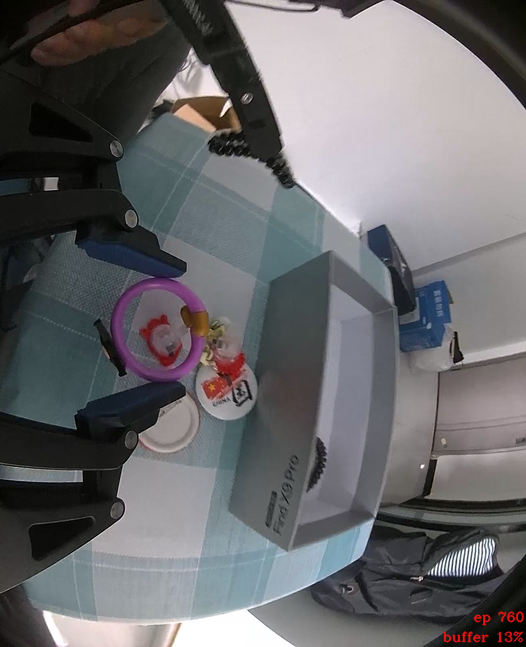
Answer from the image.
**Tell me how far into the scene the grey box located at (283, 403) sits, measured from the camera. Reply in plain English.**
The grey box located at (283, 403) lies at roughly 14cm from the camera.

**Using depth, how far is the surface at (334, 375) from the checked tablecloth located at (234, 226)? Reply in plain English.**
The surface at (334, 375) and the checked tablecloth located at (234, 226) sit about 16cm from each other.

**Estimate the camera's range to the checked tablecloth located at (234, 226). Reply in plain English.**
The distance from the camera to the checked tablecloth located at (234, 226) is 19cm.

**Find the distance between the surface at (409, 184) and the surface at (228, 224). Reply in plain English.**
From the surface at (409, 184) to the surface at (228, 224) it is 98cm.

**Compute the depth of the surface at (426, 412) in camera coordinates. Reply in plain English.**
The z-distance from the camera to the surface at (426, 412) is 153cm.

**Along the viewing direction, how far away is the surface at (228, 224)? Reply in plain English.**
Along the camera's viewing axis, the surface at (228, 224) is 19cm out.

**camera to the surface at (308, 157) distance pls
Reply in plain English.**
From where the picture was taken, the surface at (308, 157) is about 78cm away.

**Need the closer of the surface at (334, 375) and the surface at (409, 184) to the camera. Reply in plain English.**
In the comparison between the surface at (334, 375) and the surface at (409, 184), the closer to the camera is the surface at (334, 375).

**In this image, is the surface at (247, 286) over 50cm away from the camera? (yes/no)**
No.

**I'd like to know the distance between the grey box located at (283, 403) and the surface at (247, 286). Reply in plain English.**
A string stretched from the grey box located at (283, 403) to the surface at (247, 286) would measure 9cm.

